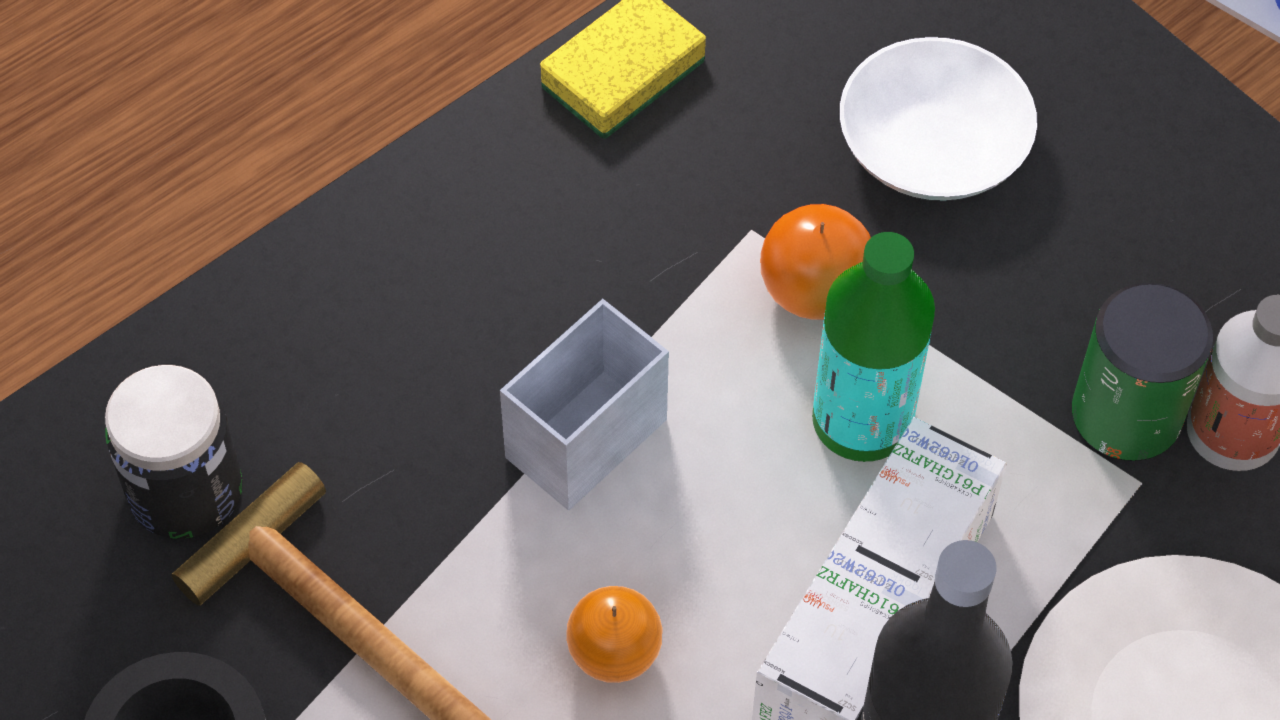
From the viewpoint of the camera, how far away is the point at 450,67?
2.892 m

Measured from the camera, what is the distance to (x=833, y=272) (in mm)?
1693

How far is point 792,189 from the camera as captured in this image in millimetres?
1807

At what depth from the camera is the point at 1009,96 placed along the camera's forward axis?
1.821 meters

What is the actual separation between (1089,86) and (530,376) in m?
0.499

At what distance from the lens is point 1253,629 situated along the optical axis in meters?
1.622

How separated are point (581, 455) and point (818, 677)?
0.215 metres

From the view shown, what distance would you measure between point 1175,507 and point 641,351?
36.5 cm

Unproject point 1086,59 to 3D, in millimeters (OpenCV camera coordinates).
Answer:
(325, -219, 1868)

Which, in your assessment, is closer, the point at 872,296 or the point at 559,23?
the point at 872,296

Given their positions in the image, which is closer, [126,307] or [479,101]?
[479,101]

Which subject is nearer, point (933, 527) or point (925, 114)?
point (933, 527)

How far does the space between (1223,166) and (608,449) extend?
0.503 m

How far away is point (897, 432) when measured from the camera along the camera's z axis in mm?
1669

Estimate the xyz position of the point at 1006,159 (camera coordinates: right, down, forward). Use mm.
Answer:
(258, -141, 1802)

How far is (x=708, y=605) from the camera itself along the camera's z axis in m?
1.636

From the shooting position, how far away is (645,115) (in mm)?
1839
